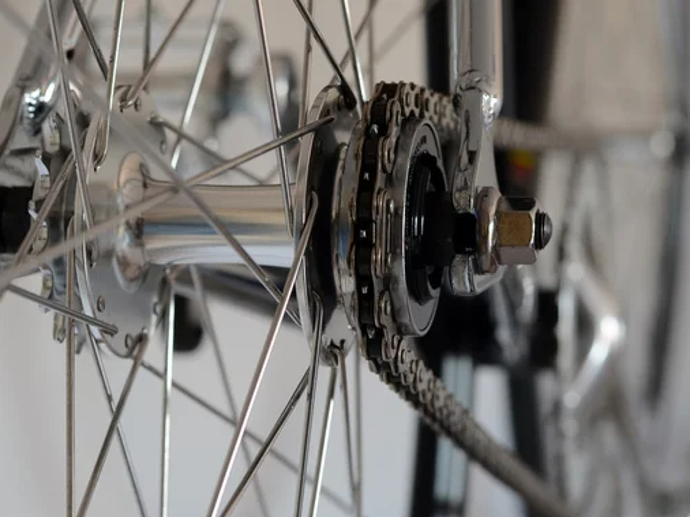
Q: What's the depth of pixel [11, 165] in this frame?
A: 348 millimeters
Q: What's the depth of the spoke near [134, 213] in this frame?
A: 302 millimeters
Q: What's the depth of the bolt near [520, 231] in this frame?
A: 322 millimeters
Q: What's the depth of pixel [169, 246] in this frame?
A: 350 millimeters
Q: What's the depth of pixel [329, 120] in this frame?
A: 316 millimeters
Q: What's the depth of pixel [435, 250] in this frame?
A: 323 millimeters
